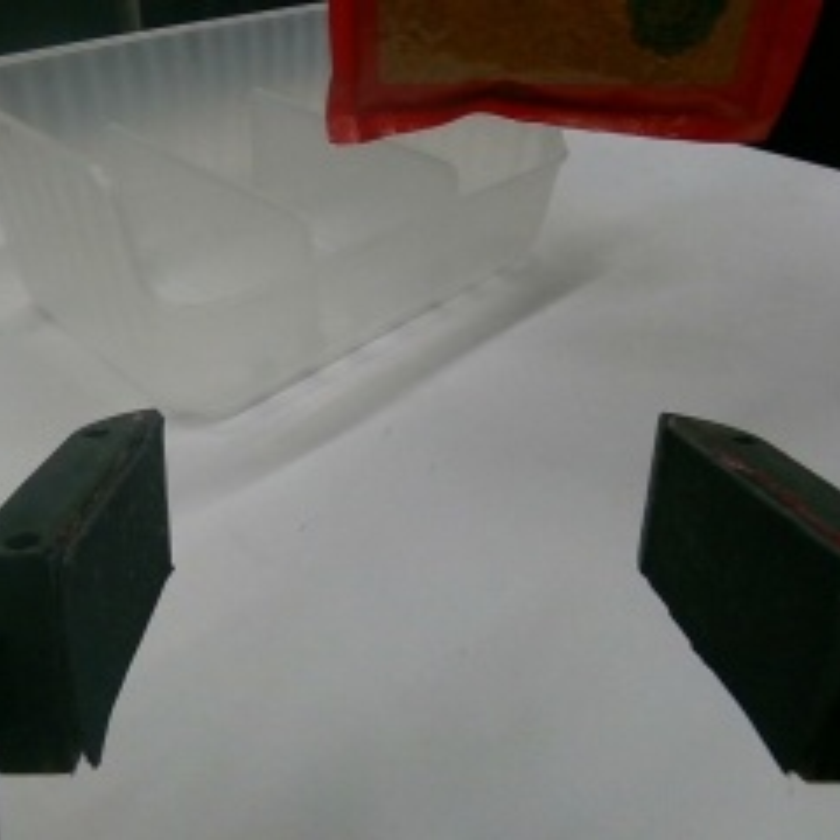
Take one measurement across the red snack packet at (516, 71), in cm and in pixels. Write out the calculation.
True size ≈ 15.0 cm
Opposite edges: (334, 71), (796, 71)
Size in the image = 796 − 334 = 462 px
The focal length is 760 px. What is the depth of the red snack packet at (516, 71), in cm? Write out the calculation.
Depth = focal length × true size ÷ size in the image = 760 × 15.0 ÷ 462 = 24.7 cm
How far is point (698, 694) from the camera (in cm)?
19.3
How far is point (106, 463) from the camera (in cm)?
8.5
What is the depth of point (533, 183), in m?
0.335
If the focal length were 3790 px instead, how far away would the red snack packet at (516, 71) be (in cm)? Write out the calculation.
Depth = focal length × true size ÷ size in the image = 3790 × 15.0 ÷ 462 = 123.1 cm
